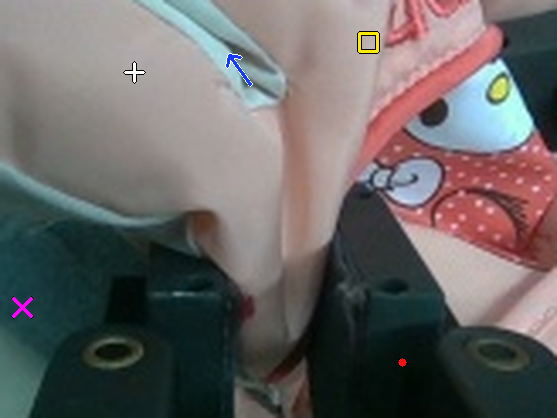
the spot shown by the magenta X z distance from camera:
0.216 m
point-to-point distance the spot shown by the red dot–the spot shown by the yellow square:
0.035 m
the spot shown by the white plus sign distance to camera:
0.075 m
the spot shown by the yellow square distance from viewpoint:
0.083 m
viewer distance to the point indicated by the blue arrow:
0.083 m
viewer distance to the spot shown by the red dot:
0.079 m
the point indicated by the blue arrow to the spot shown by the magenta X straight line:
0.159 m
